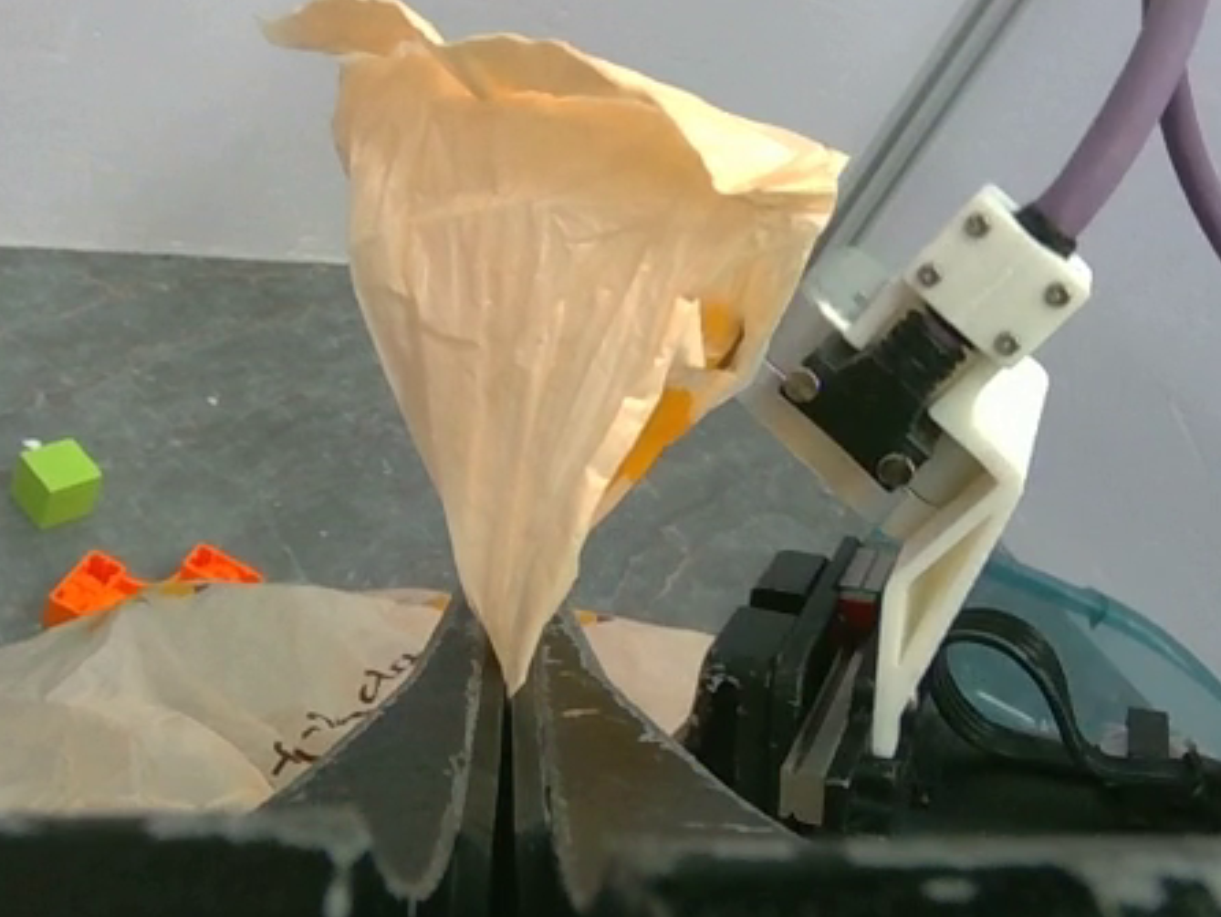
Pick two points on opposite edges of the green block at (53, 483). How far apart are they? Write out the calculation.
Actual size ≈ 3.6 cm
Endpoints: (14, 497), (97, 469)
Apparent size = √((97 - 14)² + (497 - 469)²) = 88 px
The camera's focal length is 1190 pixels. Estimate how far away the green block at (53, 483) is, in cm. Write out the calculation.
Depth = focal length · actual size / apparent size = 1190 · 3.6 / 88 = 48.7 cm
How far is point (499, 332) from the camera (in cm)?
10.3
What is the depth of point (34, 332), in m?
0.582
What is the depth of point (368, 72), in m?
0.103
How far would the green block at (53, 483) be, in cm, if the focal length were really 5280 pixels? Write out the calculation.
Depth = focal length · actual size / apparent size = 5280 · 3.6 / 88 = 216.0 cm
